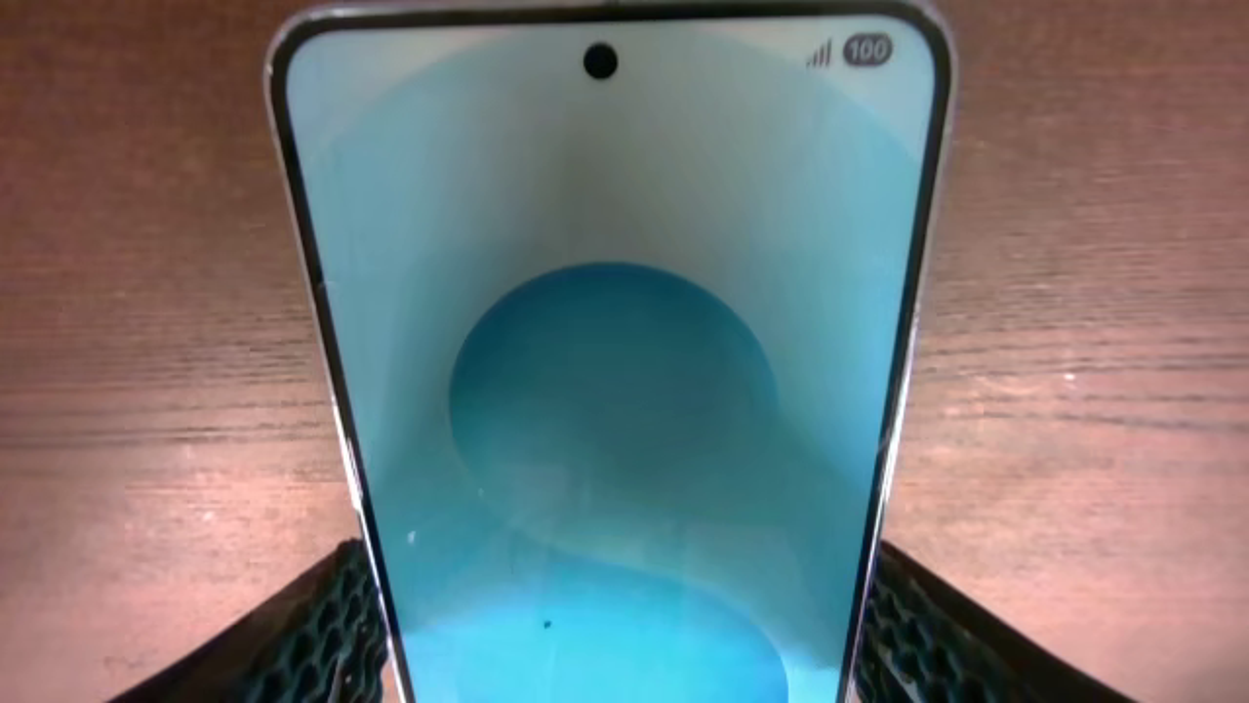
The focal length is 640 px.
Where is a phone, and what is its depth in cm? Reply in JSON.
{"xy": [613, 186], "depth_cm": 7.1}
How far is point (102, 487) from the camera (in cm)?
20.0
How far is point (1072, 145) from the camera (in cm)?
15.5
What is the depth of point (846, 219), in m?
0.071
